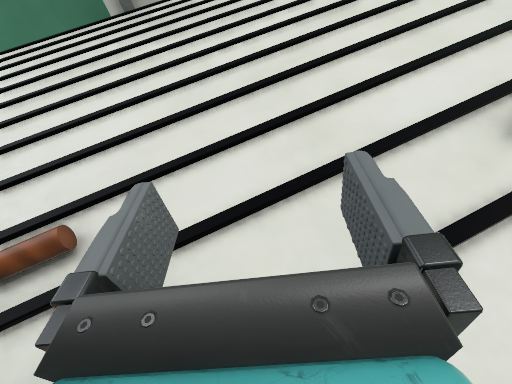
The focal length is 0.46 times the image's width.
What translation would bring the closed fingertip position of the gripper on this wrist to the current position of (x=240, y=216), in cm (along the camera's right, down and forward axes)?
(-2.2, 3.6, 25.4)

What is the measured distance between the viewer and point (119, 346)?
0.059 m

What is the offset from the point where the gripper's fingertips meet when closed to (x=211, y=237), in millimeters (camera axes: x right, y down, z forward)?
(-67, 69, 252)

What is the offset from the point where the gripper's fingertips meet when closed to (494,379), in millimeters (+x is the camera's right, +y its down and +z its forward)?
(224, 173, 98)

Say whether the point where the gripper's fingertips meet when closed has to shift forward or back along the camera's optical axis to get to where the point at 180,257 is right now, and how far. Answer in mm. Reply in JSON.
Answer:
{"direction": "forward", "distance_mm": 239}

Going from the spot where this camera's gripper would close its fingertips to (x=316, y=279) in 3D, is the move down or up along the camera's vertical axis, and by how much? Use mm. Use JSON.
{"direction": "down", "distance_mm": 20}

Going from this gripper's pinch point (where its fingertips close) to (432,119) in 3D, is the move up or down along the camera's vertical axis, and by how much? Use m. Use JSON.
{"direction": "up", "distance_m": 0.132}

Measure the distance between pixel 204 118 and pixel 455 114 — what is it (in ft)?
1.683

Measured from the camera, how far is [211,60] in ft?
2.724

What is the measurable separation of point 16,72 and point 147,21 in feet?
2.127

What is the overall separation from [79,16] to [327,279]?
3915mm

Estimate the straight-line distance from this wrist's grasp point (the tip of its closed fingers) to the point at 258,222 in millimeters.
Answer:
258

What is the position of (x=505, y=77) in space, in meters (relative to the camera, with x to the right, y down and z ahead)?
(0.510, -0.234, 0.504)

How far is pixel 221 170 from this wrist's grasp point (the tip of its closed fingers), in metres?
0.353

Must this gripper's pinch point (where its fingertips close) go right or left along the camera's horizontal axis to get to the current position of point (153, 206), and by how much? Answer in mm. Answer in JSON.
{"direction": "left", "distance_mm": 48}

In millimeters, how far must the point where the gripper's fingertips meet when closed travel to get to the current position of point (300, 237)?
243

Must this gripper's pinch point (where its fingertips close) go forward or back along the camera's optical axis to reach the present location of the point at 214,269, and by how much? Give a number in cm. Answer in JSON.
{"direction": "forward", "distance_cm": 21.7}

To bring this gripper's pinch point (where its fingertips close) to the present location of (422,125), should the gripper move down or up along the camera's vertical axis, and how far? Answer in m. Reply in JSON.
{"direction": "up", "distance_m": 0.120}

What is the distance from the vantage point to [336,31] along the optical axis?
801 mm

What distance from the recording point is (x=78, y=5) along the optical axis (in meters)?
2.711
